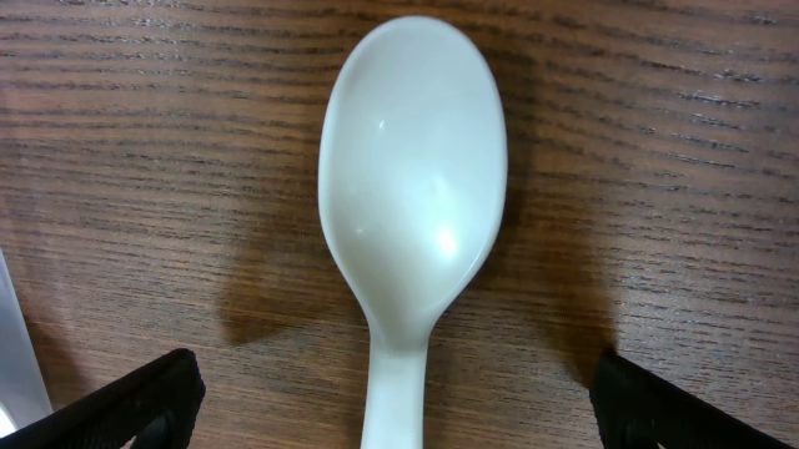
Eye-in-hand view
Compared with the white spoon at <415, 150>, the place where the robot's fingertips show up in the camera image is lower.
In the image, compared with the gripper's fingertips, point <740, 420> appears lower.
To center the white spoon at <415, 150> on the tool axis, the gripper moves 0.3 cm to the right and 5.5 cm up.
